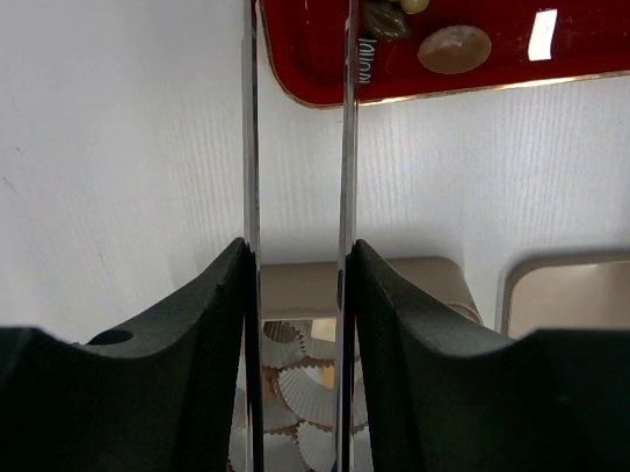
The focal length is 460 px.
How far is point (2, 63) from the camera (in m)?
0.288
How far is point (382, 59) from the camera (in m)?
0.263
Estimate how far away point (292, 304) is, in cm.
28.2
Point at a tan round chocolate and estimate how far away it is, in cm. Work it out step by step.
Location: (456, 49)
Endpoints: (419, 49), (491, 49)
Span in the image = 491 − 419 = 72 px
Physical span ≈ 3.8 cm
Distance = focal length × physical span ÷ span in the image = 460 × 3.8 ÷ 72 = 24.3 cm
